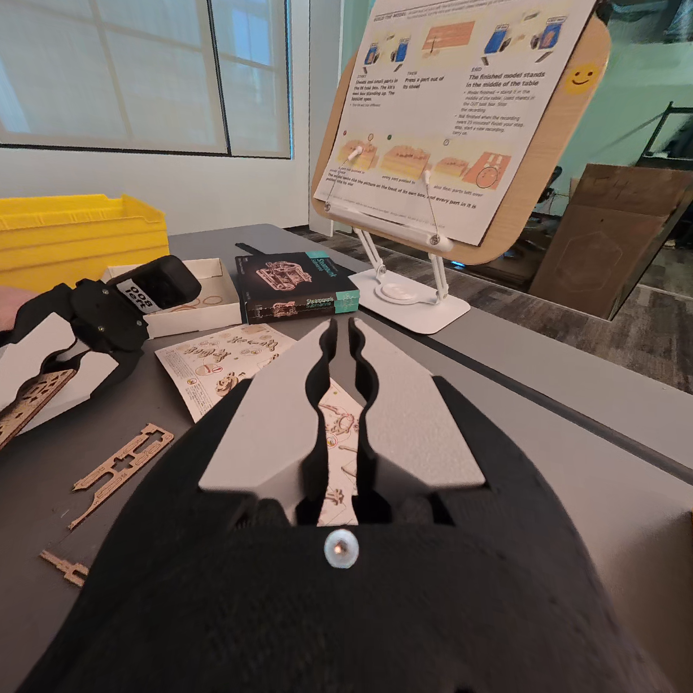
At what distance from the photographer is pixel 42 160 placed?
192.4 centimetres

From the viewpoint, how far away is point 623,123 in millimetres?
3931

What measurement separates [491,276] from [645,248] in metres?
1.044

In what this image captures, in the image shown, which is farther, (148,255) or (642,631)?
(148,255)

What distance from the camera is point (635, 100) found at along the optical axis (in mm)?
3812

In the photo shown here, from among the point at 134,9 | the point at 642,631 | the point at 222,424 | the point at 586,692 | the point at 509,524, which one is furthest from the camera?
the point at 134,9

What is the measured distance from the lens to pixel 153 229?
0.476 metres

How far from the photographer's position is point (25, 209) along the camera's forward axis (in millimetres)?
497

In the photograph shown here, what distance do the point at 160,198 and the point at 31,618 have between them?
10.012ft

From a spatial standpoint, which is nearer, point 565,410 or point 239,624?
point 239,624

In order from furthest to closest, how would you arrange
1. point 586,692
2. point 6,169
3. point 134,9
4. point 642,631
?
1. point 134,9
2. point 6,169
3. point 642,631
4. point 586,692

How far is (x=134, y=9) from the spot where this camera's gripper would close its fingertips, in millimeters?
3275

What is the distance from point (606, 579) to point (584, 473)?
0.289 ft

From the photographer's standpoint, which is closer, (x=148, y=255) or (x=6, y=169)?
(x=148, y=255)

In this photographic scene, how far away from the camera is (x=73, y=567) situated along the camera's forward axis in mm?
177

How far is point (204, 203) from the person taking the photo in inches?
107.29

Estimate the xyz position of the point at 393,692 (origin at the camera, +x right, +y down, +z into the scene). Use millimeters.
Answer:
(6, 44, 37)

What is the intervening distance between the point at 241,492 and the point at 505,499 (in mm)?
56

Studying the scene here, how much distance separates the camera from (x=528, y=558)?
0.052m

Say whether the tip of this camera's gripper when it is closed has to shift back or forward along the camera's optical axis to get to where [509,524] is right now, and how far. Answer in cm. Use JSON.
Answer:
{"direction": "back", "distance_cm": 9.6}

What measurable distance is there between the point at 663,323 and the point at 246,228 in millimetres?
3054

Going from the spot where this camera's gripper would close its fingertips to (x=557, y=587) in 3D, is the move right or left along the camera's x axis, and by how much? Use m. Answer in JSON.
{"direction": "right", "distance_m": 0.037}

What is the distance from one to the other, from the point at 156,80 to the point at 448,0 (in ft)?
9.617

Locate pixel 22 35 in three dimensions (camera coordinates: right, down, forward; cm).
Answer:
(-192.3, -184.1, 172.4)

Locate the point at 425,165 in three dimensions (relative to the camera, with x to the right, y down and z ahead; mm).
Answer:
(99, -227, 365)

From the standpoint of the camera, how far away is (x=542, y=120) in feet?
0.948

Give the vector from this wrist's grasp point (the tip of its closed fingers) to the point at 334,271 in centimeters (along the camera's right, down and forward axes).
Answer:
(-1.9, -11.7, 35.1)
